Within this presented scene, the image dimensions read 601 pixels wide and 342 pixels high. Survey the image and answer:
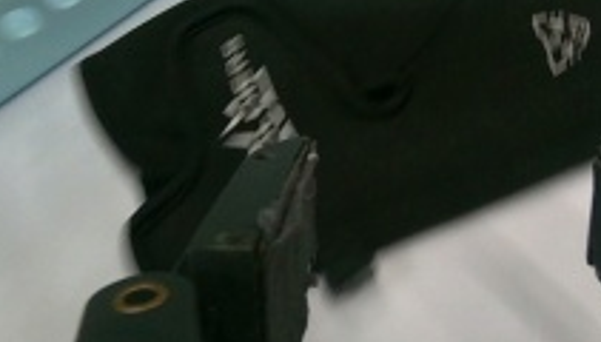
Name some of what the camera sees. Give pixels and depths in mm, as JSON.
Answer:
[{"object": "black glove", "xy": [482, 66], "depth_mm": 157}]

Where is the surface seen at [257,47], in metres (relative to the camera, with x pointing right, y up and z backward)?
(-0.011, 0.034, -0.174)

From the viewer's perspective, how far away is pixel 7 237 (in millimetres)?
192

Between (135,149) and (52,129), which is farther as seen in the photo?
(52,129)

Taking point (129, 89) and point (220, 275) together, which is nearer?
point (220, 275)

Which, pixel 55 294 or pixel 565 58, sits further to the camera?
pixel 55 294

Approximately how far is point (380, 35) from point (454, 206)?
0.050 m

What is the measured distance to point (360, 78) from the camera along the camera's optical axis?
165 mm

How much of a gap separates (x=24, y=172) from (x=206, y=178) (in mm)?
68

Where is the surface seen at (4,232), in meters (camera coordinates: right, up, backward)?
(-0.083, -0.017, -0.193)

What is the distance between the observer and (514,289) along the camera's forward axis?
5.66 inches

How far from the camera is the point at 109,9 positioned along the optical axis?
0.687ft

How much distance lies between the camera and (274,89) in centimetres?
16.8

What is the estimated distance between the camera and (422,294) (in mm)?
150

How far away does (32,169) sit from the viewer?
200mm

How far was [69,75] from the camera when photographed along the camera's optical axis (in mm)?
212

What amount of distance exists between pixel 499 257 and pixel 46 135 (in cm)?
14.1
